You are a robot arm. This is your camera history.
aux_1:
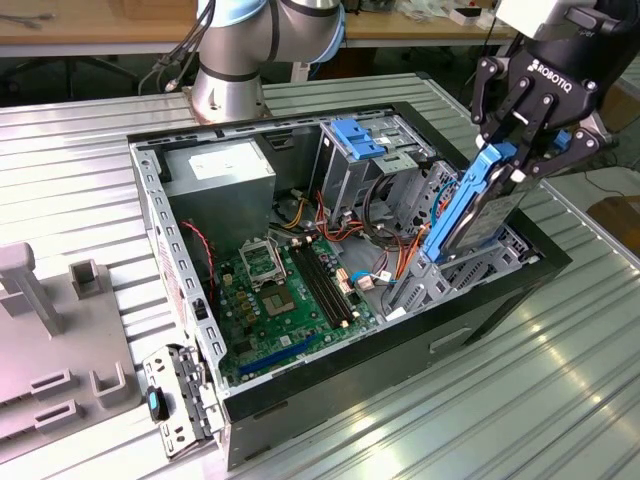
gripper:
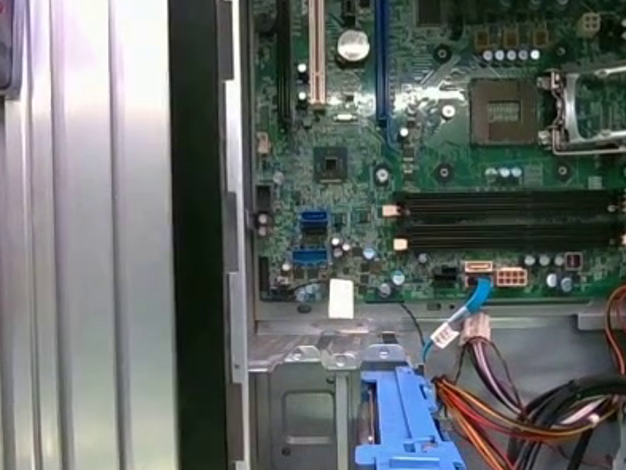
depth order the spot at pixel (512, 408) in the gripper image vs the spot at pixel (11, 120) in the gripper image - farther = spot at pixel (11, 120) in the gripper image
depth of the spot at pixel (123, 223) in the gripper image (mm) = 433
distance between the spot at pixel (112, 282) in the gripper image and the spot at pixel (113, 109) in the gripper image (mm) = 116
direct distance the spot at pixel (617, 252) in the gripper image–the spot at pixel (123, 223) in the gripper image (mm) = 323
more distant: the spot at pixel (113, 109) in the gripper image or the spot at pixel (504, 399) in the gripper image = spot at pixel (113, 109) in the gripper image
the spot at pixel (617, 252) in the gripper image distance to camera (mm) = 385
